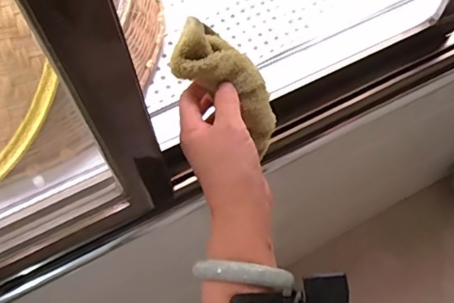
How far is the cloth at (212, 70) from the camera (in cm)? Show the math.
Endpoints: (180, 35), (275, 127)
True span: about 11.6 cm
Span in the image = sqrt((275 - 180)^2 + (127 - 35)^2) = 132 px
Focal length: about 480 px
Depth = focal length * true span / span in the image = 480 * 11.6 / 132 = 42.2 cm
